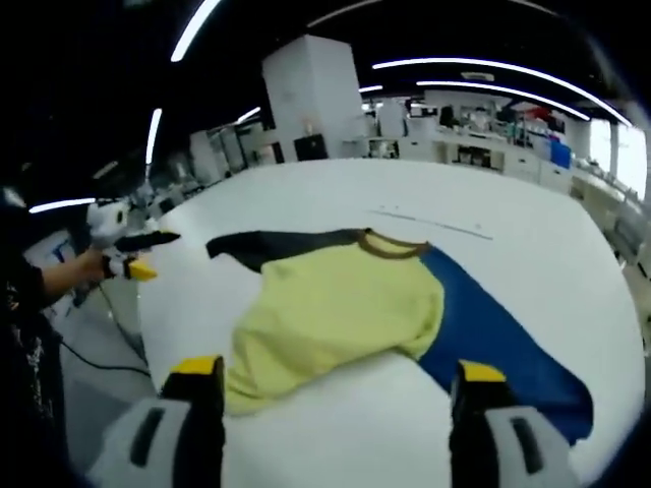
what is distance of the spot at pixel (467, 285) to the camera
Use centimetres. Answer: 26.2 centimeters
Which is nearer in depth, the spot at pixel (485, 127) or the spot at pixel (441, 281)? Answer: The spot at pixel (441, 281)
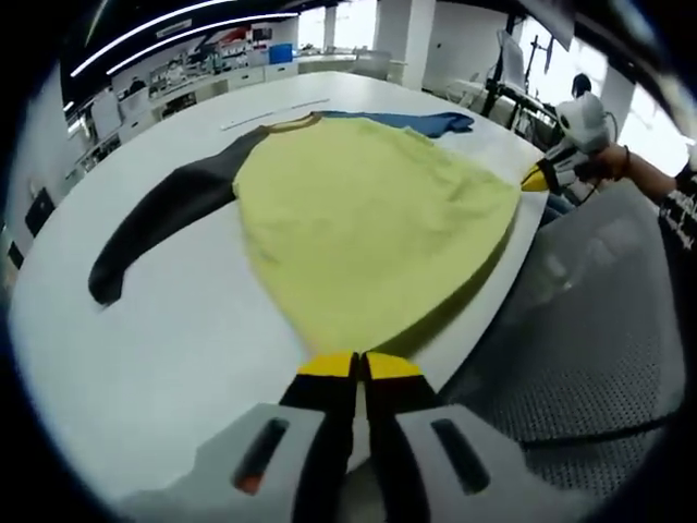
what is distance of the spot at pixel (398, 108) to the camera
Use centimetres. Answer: 50.5 centimeters
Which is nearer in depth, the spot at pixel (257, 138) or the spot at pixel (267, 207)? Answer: The spot at pixel (267, 207)
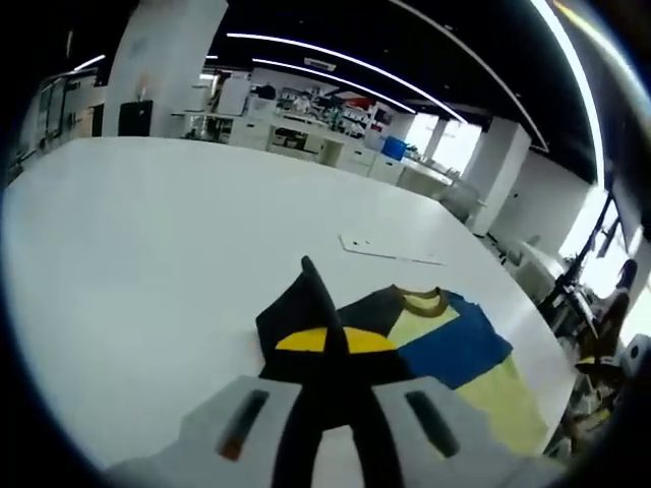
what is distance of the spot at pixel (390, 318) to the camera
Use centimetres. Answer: 29.9 centimeters
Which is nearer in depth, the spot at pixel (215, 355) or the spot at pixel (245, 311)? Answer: The spot at pixel (215, 355)
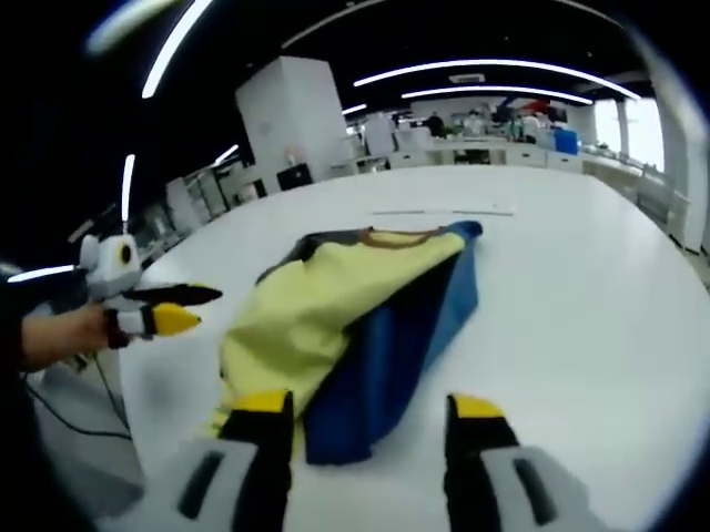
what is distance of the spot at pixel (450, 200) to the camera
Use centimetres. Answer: 45.5 centimeters
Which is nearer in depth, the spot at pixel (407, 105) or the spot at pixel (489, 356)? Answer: The spot at pixel (489, 356)
